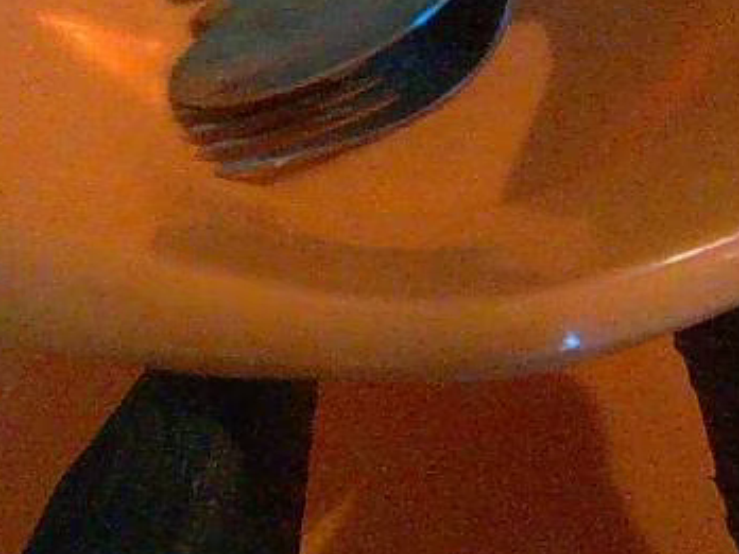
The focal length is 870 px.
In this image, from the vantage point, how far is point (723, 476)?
84 mm

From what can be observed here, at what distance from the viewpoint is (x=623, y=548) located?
0.303ft

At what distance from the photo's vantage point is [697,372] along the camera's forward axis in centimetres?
8.9

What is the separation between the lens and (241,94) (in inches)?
5.48

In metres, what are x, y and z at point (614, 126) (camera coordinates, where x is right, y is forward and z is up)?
(0.033, 0.114, 0.020)

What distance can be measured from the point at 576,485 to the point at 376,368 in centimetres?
4.7

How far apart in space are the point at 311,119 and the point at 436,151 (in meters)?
0.020

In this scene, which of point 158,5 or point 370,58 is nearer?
point 370,58

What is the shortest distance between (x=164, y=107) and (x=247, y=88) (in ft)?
0.053

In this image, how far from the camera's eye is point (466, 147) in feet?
0.413

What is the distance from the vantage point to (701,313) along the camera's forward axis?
57mm

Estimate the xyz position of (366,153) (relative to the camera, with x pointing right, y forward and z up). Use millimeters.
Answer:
(0, 129, 18)

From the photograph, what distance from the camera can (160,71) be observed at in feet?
0.501

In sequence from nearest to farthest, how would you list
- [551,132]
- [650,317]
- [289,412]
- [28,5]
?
1. [650,317]
2. [289,412]
3. [551,132]
4. [28,5]

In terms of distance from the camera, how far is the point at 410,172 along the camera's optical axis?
124 mm

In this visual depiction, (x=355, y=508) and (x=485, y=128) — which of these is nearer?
(x=355, y=508)
